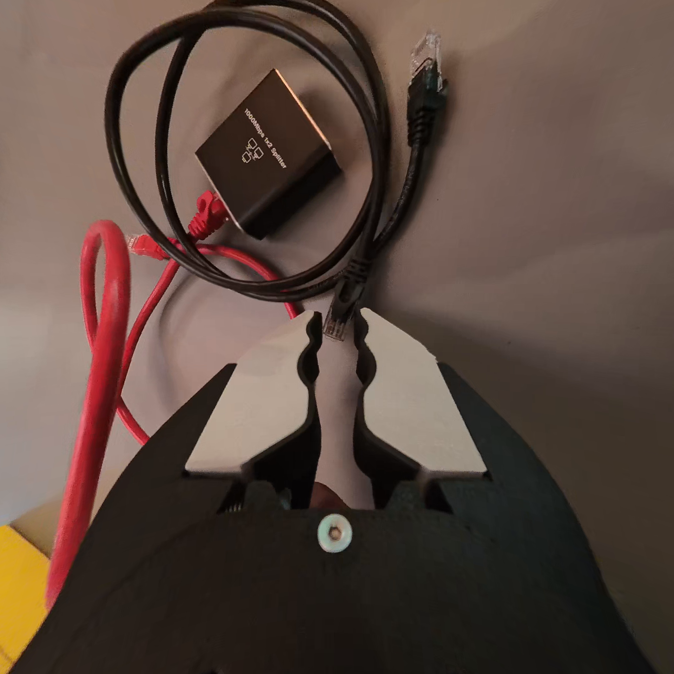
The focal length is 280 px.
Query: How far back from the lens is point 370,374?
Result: Roughly 9.3 centimetres
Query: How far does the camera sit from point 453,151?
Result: Roughly 12.7 centimetres
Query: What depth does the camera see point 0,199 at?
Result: Roughly 24.7 centimetres
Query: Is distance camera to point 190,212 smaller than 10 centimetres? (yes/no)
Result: No
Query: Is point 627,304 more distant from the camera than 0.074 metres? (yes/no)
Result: Yes
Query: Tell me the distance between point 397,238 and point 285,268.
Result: Roughly 6.3 centimetres
